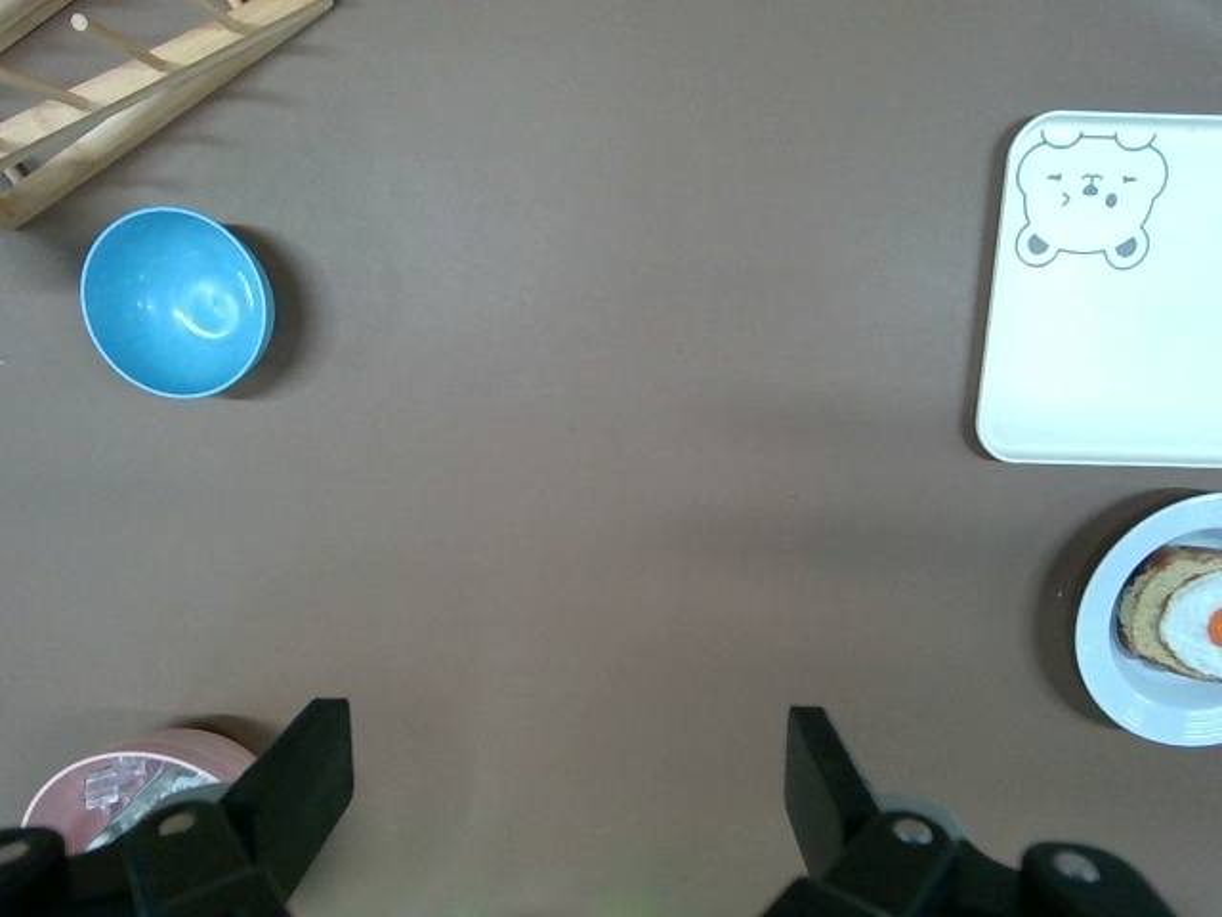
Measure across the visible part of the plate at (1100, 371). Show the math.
Physical span ~ 26.9 cm
Edge pixels: (1098, 113), (1098, 463)
Span in the image = 463 - 113 = 350 px
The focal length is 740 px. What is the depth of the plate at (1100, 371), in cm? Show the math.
Distance = focal length * physical span / span in the image = 740 * 26.9 / 350 = 56.9 cm
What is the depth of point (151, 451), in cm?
60.1
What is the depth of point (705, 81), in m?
0.549
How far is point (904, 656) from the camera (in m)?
0.635
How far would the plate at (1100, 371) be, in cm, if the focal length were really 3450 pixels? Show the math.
Distance = focal length * physical span / span in the image = 3450 * 26.9 / 350 = 265.2 cm
